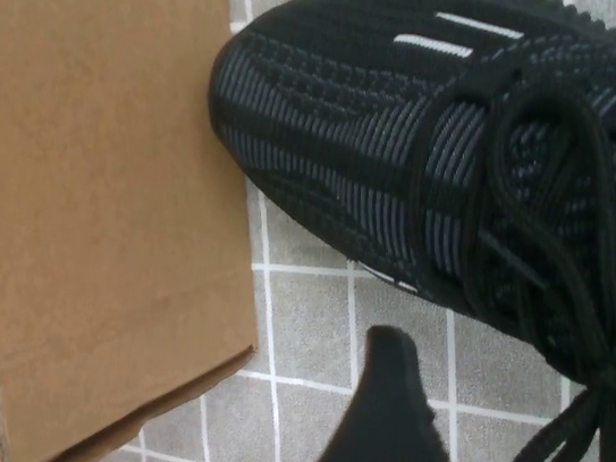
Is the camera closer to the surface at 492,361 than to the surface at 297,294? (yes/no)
Yes.
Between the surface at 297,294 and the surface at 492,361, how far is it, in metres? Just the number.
0.076
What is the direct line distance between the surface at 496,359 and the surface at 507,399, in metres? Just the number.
0.014
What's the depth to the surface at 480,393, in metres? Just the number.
0.227
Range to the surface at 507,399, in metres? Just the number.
0.222
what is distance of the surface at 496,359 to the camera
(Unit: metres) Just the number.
0.222
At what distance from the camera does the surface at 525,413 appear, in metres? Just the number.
0.220
